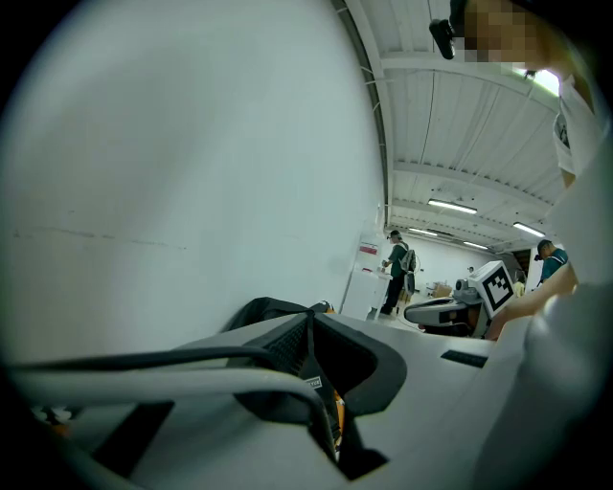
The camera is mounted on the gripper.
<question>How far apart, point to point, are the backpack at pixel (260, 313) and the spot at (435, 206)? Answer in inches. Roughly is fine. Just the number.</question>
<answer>181</answer>
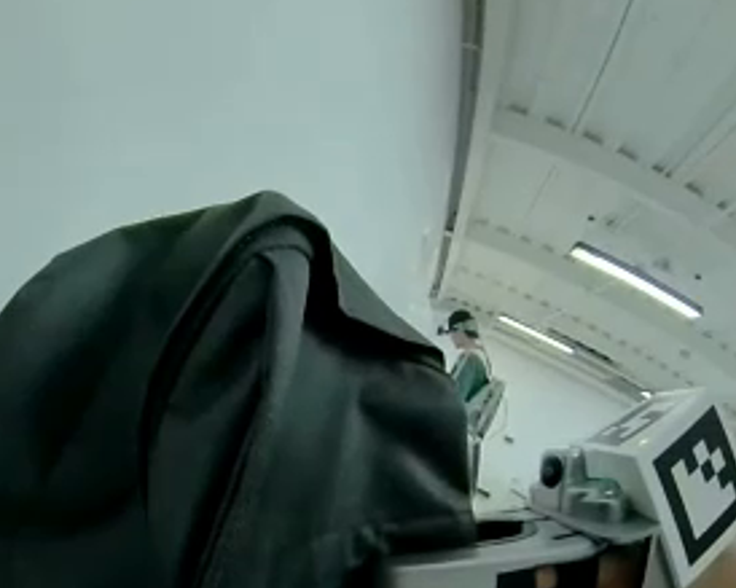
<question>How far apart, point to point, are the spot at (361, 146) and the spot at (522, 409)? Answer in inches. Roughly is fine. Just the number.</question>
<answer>251</answer>
